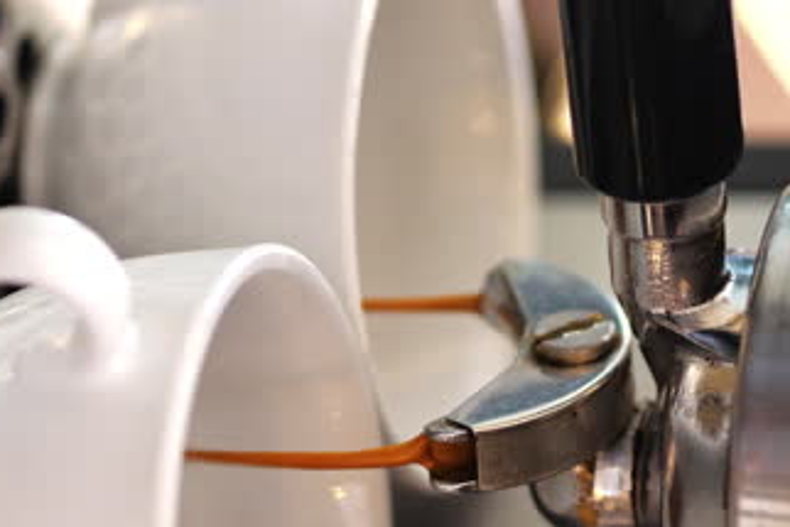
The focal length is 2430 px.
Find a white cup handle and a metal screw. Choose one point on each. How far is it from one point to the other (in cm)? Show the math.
White cup handle: at (8, 263), depth ≈ 27.4 cm
Metal screw: at (575, 337), depth ≈ 33.2 cm
Gap in the image plane ≈ 6.9 cm
Depth gap = 33.2 - 27.4 = 5.8 cm
Straight-line distance = sqrt(gap in the image plane^2 + depth gap^2) = sqrt(6.9^2 + 5.8^2) = 9.0 cm
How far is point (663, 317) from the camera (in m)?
0.311
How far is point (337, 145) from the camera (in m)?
0.340
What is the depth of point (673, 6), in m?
0.283
